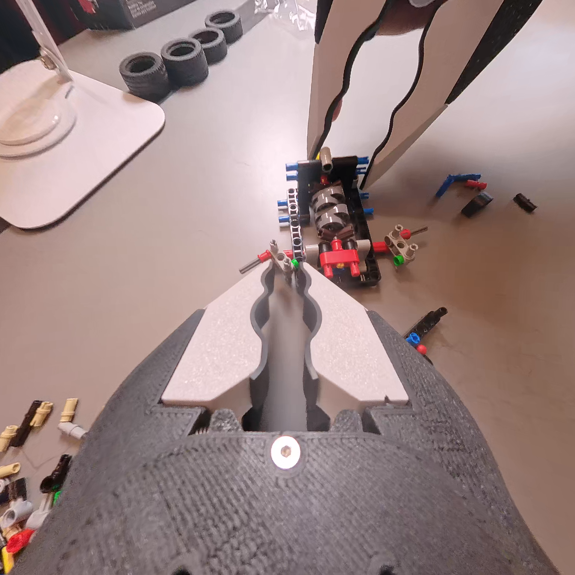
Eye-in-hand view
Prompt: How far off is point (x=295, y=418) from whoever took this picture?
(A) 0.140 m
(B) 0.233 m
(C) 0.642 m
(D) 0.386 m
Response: (A) 0.140 m

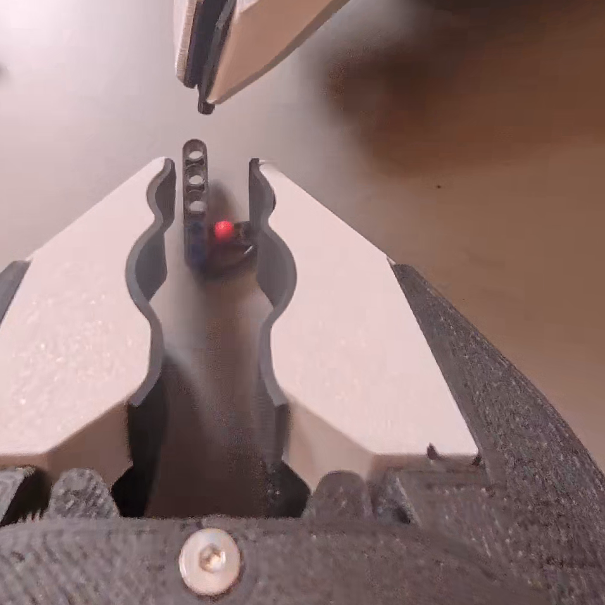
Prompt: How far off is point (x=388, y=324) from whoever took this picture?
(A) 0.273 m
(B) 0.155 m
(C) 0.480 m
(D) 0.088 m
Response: (D) 0.088 m

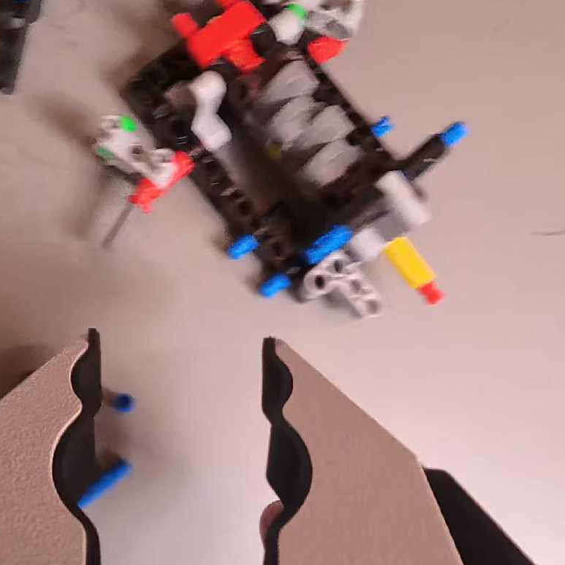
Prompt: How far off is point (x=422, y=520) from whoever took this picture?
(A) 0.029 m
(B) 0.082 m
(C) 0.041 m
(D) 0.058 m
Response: (B) 0.082 m

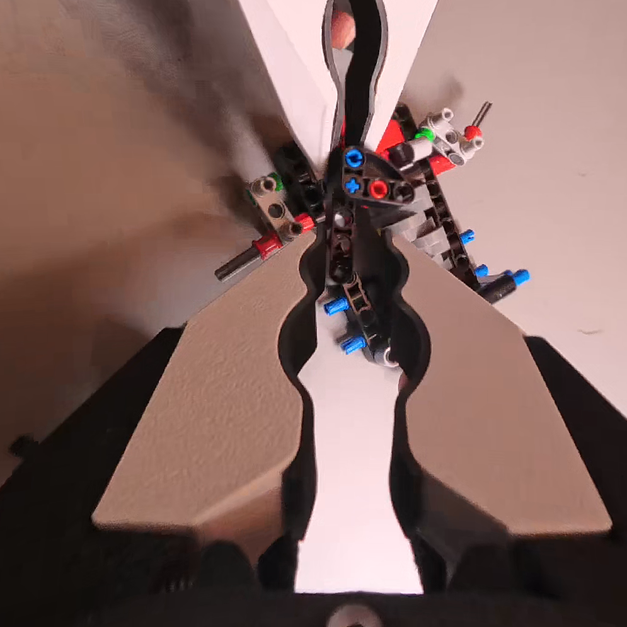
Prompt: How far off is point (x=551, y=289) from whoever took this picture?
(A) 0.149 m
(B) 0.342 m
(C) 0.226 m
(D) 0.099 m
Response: (C) 0.226 m

